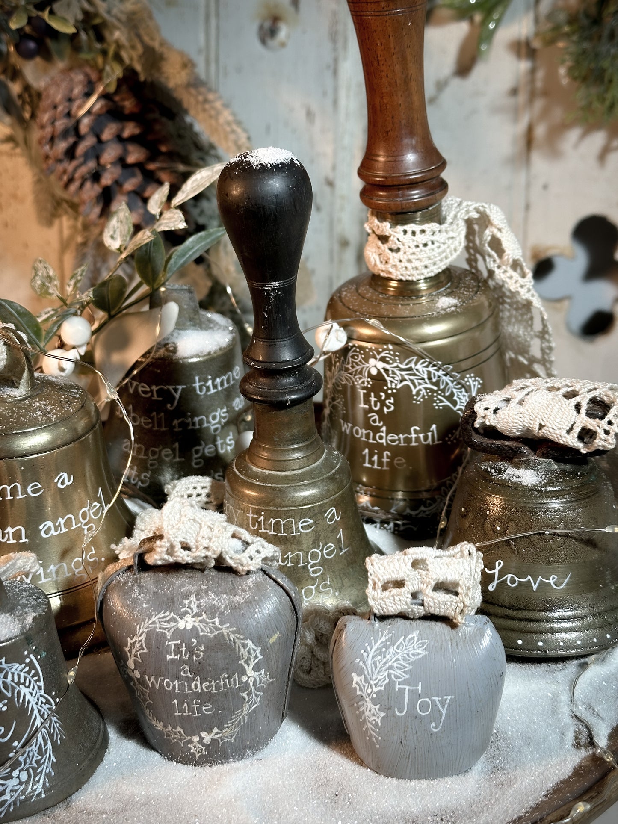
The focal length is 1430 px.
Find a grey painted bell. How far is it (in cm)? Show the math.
Position in the image: (419, 665)
Edges: (413, 777), (426, 548)
Apparent size = √((426 − 413)² + (777 − 548)²) = 229 px
Physical size ≈ 6.6 cm
Depth = focal length × physical size / apparent size = 1430 × 6.6 / 229 = 41.2 cm
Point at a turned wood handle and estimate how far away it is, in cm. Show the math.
Position in the image: (271, 268)
Edges: (258, 149), (283, 404)
Apparent size = √((283 − 258)² + (404 − 149)²) = 256 px
Physical size ≈ 7.6 cm
Depth = focal length × physical size / apparent size = 1430 × 7.6 / 256 = 42.5 cm
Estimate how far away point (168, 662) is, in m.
0.413
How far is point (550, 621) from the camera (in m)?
0.453
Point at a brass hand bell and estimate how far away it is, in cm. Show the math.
Position in the image: (282, 399)
Edges: (254, 152), (324, 642)
Apparent size = √((324 − 254)² + (642 − 152)²) = 495 px
Physical size ≈ 15.5 cm
Depth = focal length × physical size / apparent size = 1430 × 15.5 / 495 = 44.8 cm
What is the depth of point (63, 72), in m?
0.607
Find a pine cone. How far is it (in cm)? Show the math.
Position in the image: (107, 143)
Edges: (54, 76), (152, 221)
Apparent size = √((152 − 54)² + (221 − 76)²) = 175 px
Physical size ≈ 7.3 cm
Depth = focal length × physical size / apparent size = 1430 × 7.3 / 175 = 59.7 cm
